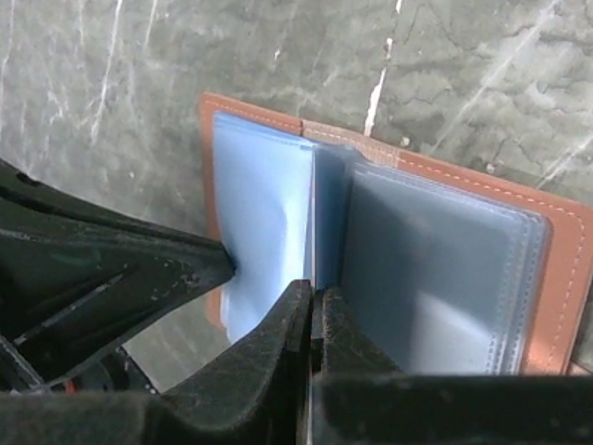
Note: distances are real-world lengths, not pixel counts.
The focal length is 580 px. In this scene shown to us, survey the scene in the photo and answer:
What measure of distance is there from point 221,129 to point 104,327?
3.41 inches

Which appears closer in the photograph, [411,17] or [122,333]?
[411,17]

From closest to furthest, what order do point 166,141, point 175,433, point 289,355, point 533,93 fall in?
point 175,433, point 289,355, point 533,93, point 166,141

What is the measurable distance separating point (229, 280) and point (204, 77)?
0.083 metres

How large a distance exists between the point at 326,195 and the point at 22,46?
306mm

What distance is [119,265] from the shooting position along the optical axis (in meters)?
0.215

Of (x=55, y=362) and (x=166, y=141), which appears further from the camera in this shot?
(x=166, y=141)

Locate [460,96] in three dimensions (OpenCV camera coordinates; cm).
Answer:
(4.4, -3.3, 15.1)

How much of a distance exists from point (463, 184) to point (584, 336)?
1.92 inches

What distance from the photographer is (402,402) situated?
0.106 ft

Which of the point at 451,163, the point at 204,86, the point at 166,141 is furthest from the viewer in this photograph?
the point at 166,141

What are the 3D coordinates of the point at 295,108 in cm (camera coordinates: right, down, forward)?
(0.0, -3.9, 20.3)

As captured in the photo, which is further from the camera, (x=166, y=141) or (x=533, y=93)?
(x=166, y=141)

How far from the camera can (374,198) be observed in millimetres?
175

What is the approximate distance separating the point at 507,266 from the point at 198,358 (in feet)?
0.622

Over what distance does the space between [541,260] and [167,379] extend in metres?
0.242

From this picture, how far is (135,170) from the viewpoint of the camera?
0.999ft

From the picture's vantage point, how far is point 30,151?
1.396ft

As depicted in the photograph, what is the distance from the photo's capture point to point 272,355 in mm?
95

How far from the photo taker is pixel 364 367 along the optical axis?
3.47 inches

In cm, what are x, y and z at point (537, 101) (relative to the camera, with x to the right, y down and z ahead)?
(5.8, -2.9, 13.5)

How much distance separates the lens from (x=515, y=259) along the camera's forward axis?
0.142m

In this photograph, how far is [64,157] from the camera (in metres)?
0.379
